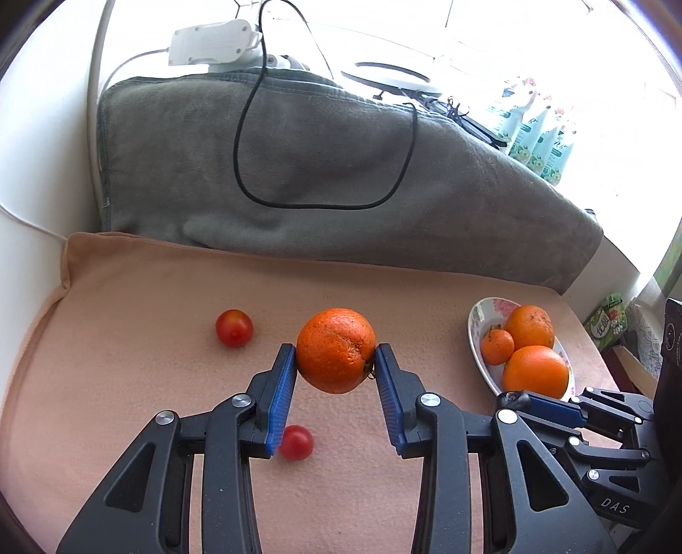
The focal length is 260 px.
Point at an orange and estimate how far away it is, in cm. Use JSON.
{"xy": [336, 349], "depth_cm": 10.5}
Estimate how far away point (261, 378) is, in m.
0.092
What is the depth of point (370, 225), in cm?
25.2
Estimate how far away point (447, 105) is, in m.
0.305
